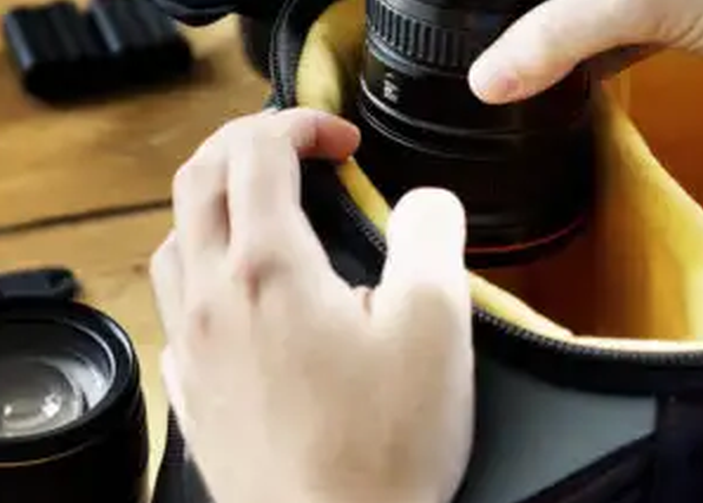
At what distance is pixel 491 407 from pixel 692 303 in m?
0.09

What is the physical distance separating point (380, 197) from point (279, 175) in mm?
52

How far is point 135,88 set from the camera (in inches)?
40.0

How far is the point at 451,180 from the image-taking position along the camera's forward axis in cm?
66

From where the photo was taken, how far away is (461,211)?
1.98ft

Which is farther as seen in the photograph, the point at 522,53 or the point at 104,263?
the point at 104,263

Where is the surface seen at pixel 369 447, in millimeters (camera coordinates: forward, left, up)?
(554, -5, -56)

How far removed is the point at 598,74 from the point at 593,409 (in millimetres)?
196

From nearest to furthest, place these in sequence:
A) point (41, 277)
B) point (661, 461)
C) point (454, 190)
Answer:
point (661, 461), point (454, 190), point (41, 277)

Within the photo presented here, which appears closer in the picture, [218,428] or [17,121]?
[218,428]

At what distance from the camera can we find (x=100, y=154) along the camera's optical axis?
3.19ft

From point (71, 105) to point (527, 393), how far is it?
1.60ft

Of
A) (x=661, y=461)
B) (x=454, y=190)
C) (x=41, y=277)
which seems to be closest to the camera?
(x=661, y=461)

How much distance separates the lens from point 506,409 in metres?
0.57

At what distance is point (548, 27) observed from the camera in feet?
2.04

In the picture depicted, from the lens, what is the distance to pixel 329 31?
2.38ft

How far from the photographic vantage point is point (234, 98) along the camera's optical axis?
1.01m

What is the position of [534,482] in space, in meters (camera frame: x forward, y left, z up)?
(0.56, -0.05, -0.07)

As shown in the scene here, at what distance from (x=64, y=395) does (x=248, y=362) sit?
14 cm

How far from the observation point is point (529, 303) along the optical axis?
28.3 inches

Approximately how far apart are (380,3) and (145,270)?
28cm

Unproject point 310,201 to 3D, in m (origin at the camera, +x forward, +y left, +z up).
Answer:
(0.64, 0.01, 0.02)

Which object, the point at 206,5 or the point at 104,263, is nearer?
the point at 206,5
